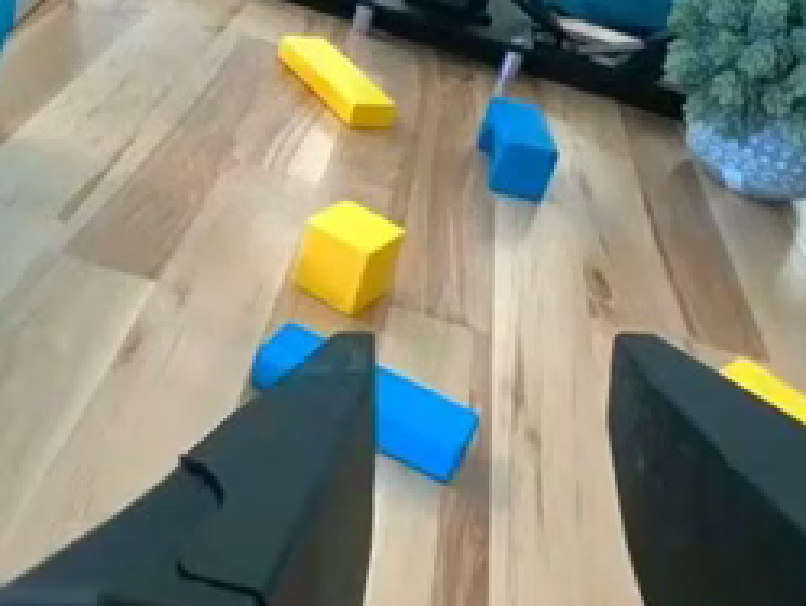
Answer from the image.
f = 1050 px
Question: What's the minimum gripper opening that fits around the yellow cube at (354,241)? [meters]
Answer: 0.037 meters.

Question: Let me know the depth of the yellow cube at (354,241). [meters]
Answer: 0.409 meters.

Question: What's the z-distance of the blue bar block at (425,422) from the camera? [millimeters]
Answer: 345 millimeters.

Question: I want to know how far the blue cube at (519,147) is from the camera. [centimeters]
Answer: 54.1 centimeters.

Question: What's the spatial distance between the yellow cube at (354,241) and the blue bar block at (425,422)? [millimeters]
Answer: 90 millimeters.

